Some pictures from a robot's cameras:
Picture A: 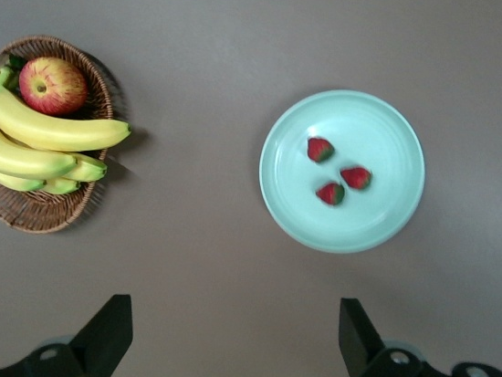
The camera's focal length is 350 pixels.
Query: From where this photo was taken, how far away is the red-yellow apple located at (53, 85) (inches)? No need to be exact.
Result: 17
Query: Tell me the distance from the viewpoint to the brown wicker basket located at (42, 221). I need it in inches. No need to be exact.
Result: 21
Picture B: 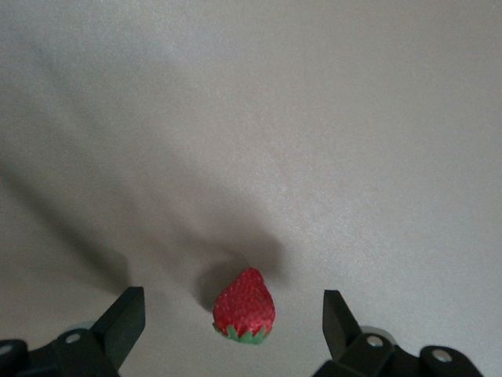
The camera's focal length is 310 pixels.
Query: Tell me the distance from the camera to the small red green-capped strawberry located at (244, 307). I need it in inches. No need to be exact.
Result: 6
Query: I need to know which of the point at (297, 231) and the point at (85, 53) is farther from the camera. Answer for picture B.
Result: point at (297, 231)
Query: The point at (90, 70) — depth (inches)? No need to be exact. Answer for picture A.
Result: 18
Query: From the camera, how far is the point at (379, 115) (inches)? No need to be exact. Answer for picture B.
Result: 7
